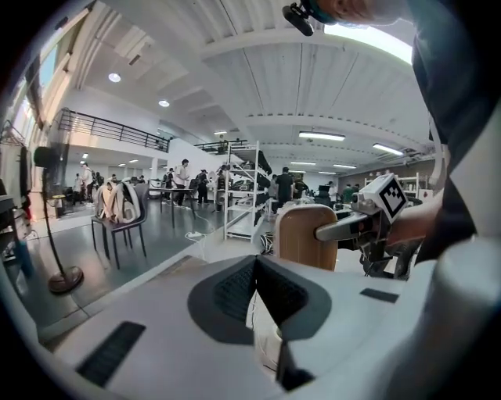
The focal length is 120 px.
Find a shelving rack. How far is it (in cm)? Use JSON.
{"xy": [240, 226], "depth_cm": 269.3}
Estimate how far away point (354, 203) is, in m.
0.213
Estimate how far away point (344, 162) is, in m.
4.352
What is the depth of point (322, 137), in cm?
249.3
